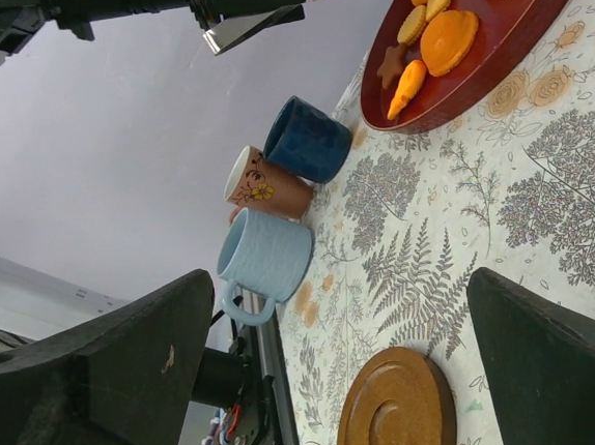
Operator: Is the tool tip left of the orange pastry located at (x=449, y=34)?
Robot: Yes
Operator: The orange pastry located at (x=449, y=34): how far in front of the fingers, along the direction the hand points in mm? No need to be exact. Leave out the unit.
Robot: 306
